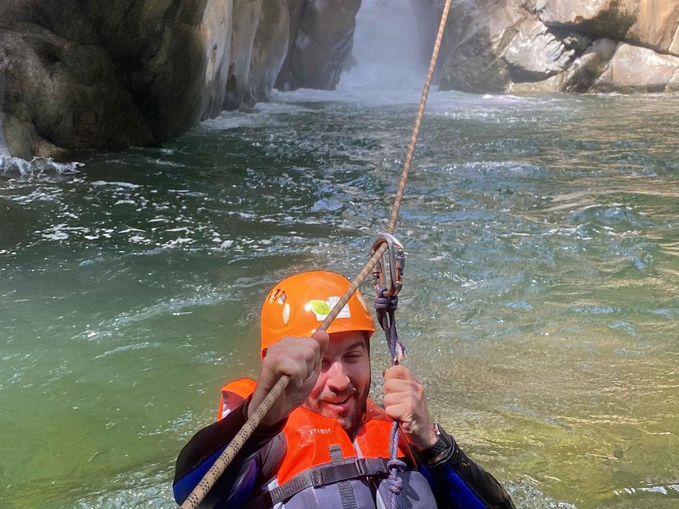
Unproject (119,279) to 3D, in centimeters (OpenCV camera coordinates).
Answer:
(-144, 17, 449)

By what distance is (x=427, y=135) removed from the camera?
10.5 metres

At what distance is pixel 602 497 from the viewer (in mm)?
2365

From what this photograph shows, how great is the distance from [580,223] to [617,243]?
512 mm

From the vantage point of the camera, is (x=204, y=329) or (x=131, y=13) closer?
(x=204, y=329)

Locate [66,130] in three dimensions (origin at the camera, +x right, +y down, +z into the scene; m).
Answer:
(-3.24, -1.47, 8.14)

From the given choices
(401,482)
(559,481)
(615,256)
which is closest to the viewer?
(401,482)

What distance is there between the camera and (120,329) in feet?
12.4

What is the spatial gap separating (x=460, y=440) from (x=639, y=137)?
831cm

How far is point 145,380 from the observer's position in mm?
3284

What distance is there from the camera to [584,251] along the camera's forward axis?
5.05 metres

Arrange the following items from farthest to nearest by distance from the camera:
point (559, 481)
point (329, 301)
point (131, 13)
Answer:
point (131, 13) → point (559, 481) → point (329, 301)

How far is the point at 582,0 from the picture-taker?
17800mm

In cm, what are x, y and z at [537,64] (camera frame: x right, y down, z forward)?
(544, -521, 1890)

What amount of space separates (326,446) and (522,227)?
4.21m

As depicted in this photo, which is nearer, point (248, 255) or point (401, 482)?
point (401, 482)

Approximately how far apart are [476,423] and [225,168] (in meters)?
5.85

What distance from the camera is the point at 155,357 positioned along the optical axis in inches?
138

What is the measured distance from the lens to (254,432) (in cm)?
154

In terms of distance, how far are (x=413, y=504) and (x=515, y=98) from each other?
56.8 ft

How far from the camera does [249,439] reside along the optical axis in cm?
155

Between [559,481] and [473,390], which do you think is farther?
[473,390]

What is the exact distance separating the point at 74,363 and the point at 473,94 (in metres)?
18.0
